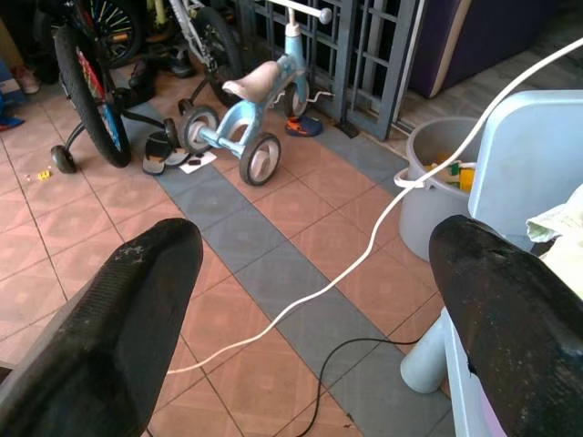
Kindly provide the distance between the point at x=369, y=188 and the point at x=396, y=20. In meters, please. They're about 0.512 metres apart.
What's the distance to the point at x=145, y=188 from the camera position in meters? Its depth is about 1.199 metres.
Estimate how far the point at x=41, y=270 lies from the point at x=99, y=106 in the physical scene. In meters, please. Best guess: 0.551 metres.
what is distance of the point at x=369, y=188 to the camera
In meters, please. Around 1.196 metres.
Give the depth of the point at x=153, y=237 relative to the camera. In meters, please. 0.079 metres.
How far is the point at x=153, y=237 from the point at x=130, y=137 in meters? Roughly 1.451 metres in a straight line.
